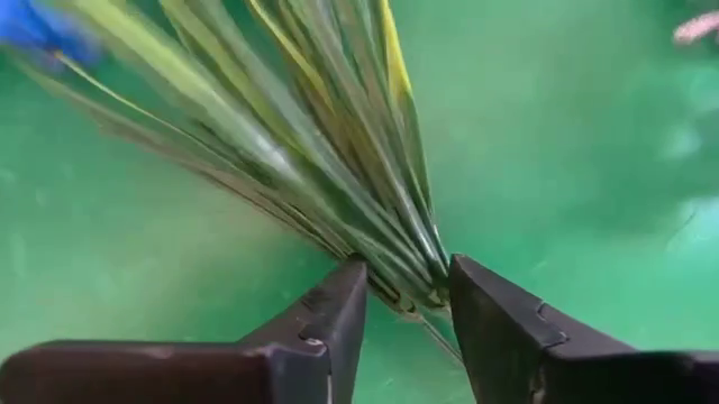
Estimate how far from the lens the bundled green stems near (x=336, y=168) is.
10.2 centimeters
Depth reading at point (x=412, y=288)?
10.5 centimeters
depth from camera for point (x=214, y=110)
10.0 centimeters
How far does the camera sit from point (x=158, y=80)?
10.1 centimeters
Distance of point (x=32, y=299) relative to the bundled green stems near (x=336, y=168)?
9.3 centimeters
